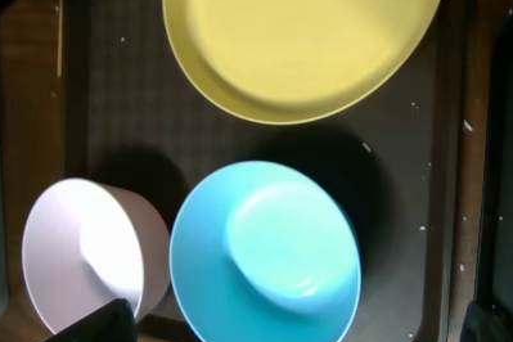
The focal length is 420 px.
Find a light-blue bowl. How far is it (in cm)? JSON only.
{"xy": [264, 242], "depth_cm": 28.1}
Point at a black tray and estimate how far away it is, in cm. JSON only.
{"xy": [152, 136], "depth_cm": 31.9}
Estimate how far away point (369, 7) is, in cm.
25.1
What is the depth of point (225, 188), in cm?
26.1
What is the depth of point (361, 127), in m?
0.26
